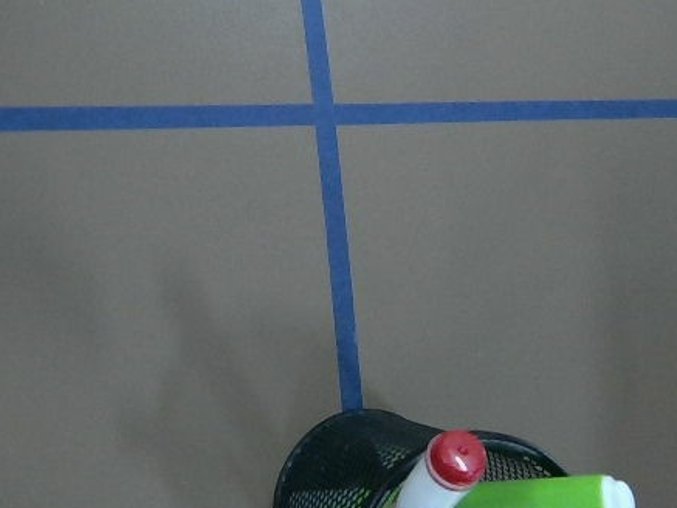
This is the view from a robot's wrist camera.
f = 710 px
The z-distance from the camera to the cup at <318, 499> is 27 centimeters.
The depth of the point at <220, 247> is 30 centimeters.
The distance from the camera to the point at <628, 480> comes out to 37 centimeters.
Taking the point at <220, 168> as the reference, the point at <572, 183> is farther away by 6 centimeters.
